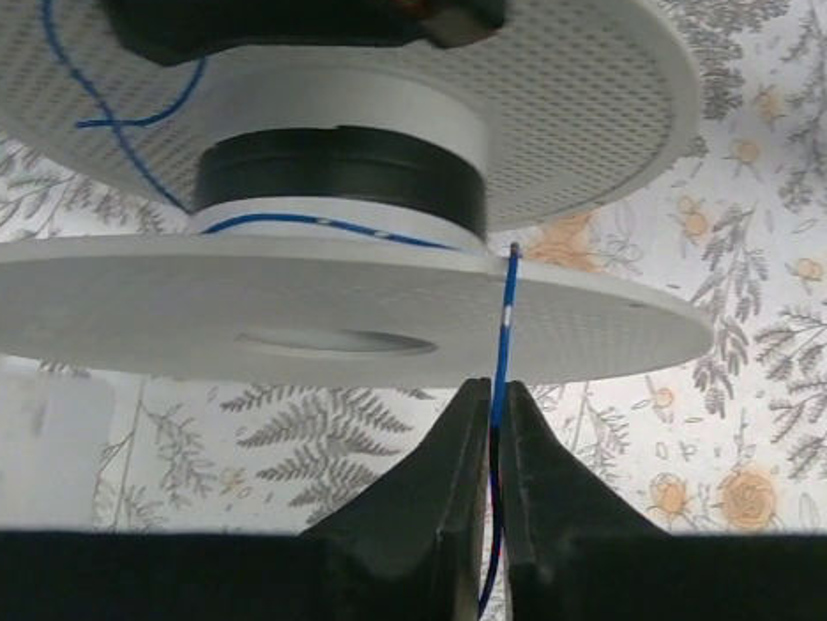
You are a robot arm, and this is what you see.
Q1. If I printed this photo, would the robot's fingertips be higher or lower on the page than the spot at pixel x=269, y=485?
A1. higher

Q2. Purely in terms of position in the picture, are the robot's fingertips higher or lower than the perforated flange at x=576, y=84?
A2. lower

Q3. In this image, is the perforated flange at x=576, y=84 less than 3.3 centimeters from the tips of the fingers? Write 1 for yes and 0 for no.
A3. 0

